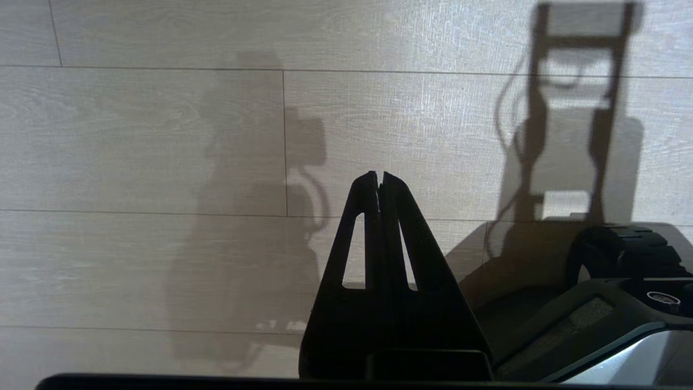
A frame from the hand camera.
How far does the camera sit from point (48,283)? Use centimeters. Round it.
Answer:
approx. 54 cm
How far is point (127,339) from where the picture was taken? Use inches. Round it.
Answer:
approx. 22 in
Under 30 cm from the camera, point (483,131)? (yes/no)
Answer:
no
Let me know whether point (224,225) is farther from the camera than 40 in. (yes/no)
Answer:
no
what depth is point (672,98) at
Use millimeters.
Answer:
approx. 446 mm
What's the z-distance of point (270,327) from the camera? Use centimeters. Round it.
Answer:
approx. 55 cm
